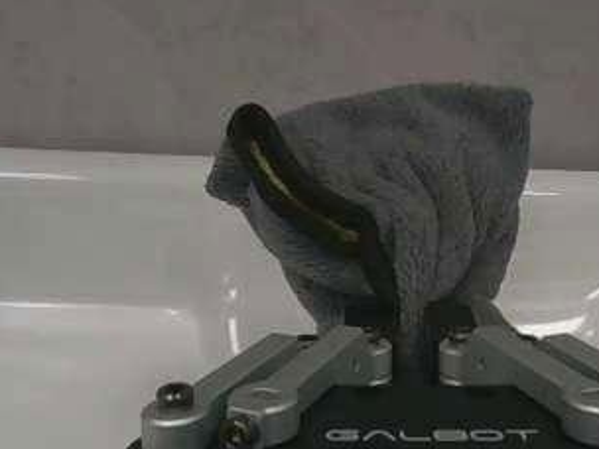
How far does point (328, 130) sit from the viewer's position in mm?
201

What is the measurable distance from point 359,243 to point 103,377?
0.635 feet

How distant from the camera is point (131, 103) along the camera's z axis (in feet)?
1.14

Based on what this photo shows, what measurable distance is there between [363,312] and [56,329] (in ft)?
0.72

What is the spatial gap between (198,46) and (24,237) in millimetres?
115

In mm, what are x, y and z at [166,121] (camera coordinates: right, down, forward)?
(-60, -48, 352)

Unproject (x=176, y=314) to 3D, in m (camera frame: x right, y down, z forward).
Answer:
(-0.056, 0.040, 0.363)

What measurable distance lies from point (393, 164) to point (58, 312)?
0.22m

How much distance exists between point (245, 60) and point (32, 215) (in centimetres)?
11.6

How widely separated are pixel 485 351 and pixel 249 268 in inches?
8.15

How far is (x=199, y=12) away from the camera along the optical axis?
32.5 cm

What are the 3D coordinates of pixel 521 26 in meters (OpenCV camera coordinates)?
(0.101, -0.090, 0.332)

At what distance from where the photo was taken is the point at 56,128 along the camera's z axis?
35.3 centimetres

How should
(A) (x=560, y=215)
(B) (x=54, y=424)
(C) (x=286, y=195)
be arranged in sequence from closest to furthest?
(C) (x=286, y=195) < (B) (x=54, y=424) < (A) (x=560, y=215)

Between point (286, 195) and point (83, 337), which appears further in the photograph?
point (83, 337)

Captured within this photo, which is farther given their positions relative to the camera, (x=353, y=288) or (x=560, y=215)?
(x=560, y=215)

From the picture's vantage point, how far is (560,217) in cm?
35.1

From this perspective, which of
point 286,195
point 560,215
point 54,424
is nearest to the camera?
point 286,195

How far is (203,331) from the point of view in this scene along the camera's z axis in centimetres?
35.5

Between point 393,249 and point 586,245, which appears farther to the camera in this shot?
point 586,245

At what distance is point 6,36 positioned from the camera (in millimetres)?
329

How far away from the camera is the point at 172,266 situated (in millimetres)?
357

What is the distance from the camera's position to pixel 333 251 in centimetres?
18.5
